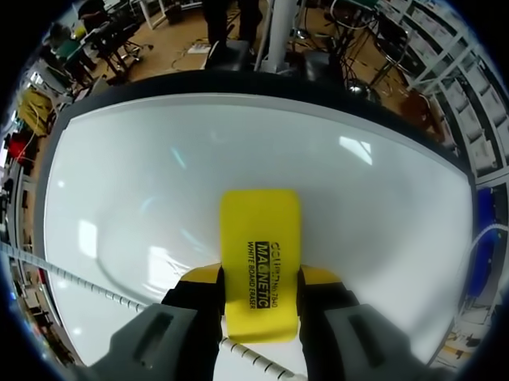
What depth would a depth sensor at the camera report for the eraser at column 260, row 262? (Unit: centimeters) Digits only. 8.9
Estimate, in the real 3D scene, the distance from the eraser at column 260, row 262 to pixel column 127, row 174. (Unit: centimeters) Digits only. 14.6
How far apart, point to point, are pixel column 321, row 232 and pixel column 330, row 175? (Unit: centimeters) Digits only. 4.8
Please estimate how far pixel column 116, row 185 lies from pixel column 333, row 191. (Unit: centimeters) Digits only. 20.4
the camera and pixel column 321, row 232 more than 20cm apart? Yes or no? no
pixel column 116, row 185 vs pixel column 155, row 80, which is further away pixel column 155, row 80
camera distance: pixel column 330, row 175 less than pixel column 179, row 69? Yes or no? yes
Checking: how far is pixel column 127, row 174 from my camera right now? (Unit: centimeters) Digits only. 13.3
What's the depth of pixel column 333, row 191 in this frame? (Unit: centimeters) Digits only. 13.2
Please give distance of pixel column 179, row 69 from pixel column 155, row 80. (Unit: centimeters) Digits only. 138.1
